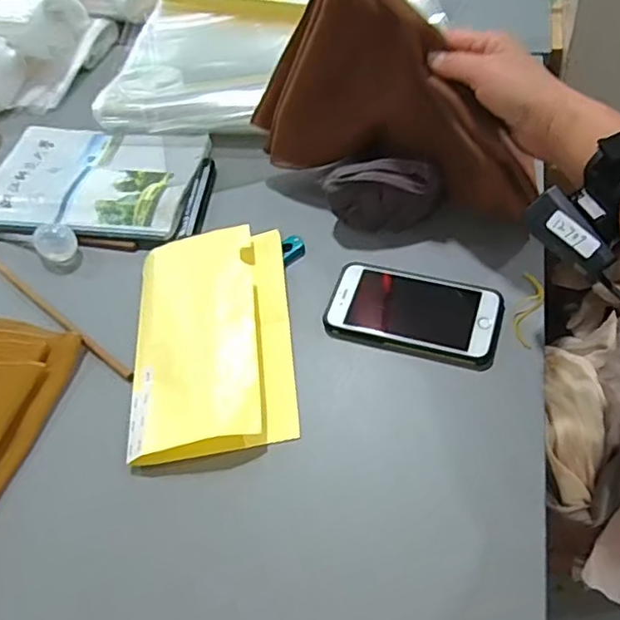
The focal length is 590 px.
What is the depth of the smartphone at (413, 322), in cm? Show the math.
Opposite edges: (332, 294), (500, 332)
Real size across the view ≈ 14.3 cm
Apparent size = sqrt((500 - 332)^2 + (332 - 294)^2) = 172 px
Distance = focal length * real size / apparent size = 590 * 14.3 / 172 = 49.1 cm
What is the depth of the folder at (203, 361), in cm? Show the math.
Opposite edges: (217, 229), (215, 455)
Real size across the view ≈ 18.5 cm
Apparent size = sqrt((217 - 215)^2 + (455 - 229)^2) = 226 px
Distance = focal length * real size / apparent size = 590 * 18.5 / 226 = 48.3 cm
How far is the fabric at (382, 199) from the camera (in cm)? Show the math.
Opposite edges: (324, 195), (443, 192)
Real size across the view ≈ 10.6 cm
Apparent size = sqrt((443 - 324)^2 + (195 - 192)^2) = 119 px
Distance = focal length * real size / apparent size = 590 * 10.6 / 119 = 52.6 cm
